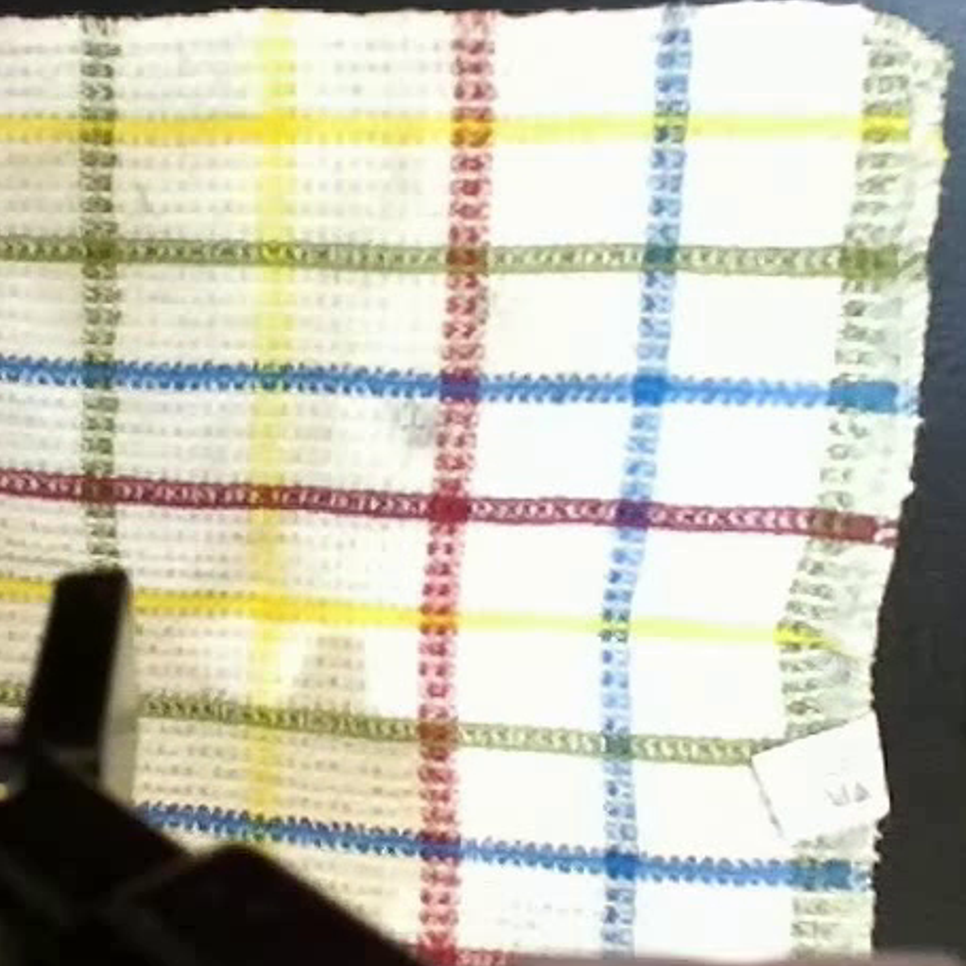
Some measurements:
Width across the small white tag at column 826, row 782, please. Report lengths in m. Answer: I'd estimate 0.03 meters.
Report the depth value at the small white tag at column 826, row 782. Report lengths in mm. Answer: I'd estimate 360 millimeters.
